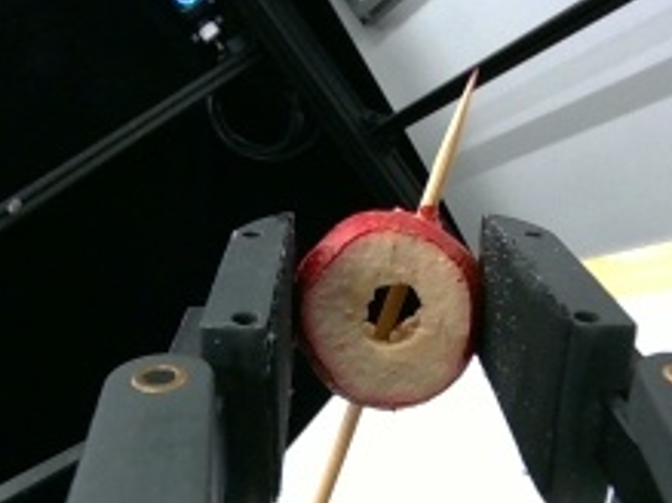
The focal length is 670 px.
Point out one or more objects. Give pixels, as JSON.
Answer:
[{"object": "skewer", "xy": [394, 311]}]

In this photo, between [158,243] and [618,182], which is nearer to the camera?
[158,243]

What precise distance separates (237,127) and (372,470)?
47.92 inches

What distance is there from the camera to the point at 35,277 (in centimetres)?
126.8

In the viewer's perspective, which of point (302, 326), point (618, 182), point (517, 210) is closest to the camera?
point (302, 326)

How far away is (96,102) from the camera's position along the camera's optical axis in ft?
4.534

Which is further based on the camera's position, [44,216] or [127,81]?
[127,81]

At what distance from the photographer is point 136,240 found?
1.396m

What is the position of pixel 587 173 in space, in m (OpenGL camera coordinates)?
(0.613, 0.191, -1.618)

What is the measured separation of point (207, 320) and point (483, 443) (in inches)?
14.60

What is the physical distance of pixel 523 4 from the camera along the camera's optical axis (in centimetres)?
144.9

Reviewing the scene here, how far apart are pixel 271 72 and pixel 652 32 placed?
0.840 metres

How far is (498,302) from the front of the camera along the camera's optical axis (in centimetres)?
9.8

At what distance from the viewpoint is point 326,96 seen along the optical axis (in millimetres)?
1534

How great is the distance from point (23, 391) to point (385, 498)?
102.3 cm

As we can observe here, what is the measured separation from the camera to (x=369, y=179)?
161.4cm

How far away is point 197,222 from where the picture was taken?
148.1 cm

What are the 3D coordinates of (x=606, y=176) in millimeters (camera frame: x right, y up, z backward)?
(647, 181, -1592)
